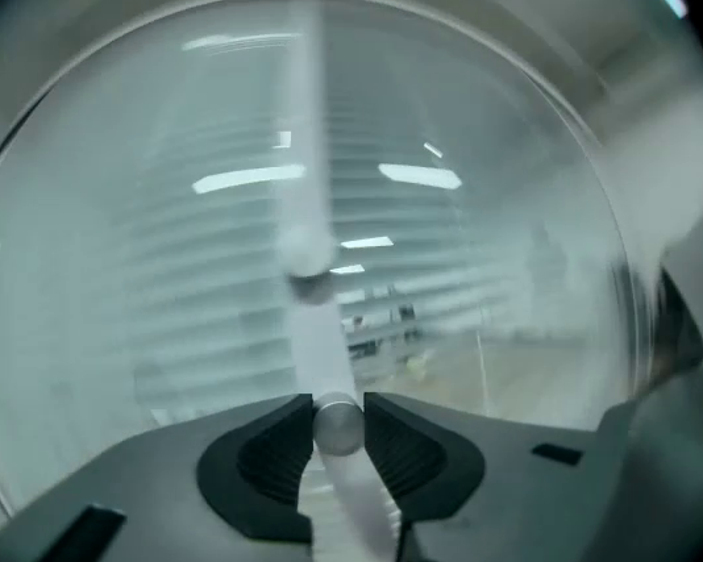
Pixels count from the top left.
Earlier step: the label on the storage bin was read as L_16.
1. What's the camera depth reading for the spot at pixel (174,334)? Round it.
12 centimeters
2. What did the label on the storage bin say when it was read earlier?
It said L_16.
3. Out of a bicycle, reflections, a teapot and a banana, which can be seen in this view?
Reflections
4. Okay, the spot at pixel (331,153) versus the small round metal knob near (337,421): which one's closer to the camera?
The small round metal knob near (337,421)
5. What distance separates the spot at pixel (394,213) from the camera? Round it.
19 centimeters
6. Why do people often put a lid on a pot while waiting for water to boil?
A lid keeps heat and steam in, so the water boils sooner.
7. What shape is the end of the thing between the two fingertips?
Round
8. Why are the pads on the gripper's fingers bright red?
The pads aren't red; they are black.
9. Are the camera and the spot at pixel (408,245) separated by more than 36 centimeters?
No
